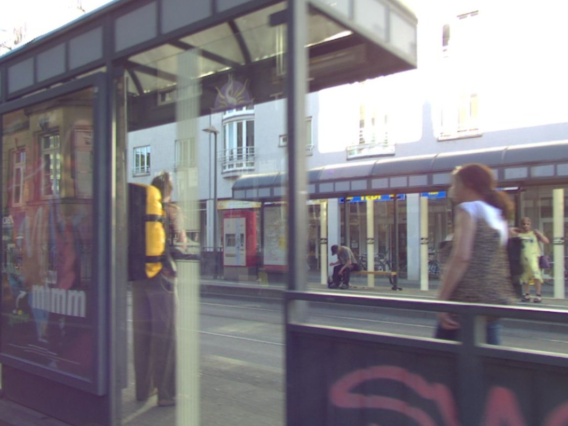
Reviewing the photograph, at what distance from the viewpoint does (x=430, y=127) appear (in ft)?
66.2

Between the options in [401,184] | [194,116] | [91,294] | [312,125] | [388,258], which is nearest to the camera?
[312,125]

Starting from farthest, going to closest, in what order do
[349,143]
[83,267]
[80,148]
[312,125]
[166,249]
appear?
[349,143] > [83,267] > [166,249] > [80,148] > [312,125]

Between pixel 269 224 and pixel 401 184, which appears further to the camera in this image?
pixel 401 184

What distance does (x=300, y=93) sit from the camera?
221cm

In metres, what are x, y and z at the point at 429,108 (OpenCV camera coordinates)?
(5.19, -3.67, 20.18)

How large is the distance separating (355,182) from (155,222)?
8910mm

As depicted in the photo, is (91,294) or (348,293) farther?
(91,294)

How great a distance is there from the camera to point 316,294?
1174 centimetres

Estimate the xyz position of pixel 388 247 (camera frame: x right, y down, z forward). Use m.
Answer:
(4.58, 1.50, 24.40)

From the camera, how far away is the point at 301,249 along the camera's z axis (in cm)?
220

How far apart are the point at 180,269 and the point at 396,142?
59.3ft

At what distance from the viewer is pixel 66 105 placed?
10.7 ft

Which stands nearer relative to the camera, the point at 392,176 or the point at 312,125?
the point at 312,125

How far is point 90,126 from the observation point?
3.12 m

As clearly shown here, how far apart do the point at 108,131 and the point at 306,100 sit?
4.34ft

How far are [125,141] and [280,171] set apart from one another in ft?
3.77

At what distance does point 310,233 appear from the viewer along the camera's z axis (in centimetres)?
230

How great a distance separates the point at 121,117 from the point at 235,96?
1.35 meters

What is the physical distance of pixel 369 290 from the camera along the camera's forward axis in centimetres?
1191

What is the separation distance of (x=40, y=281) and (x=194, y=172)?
1712cm

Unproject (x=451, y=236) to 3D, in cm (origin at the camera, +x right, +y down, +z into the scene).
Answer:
(89, 12, 299)

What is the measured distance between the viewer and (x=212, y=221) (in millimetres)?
2645
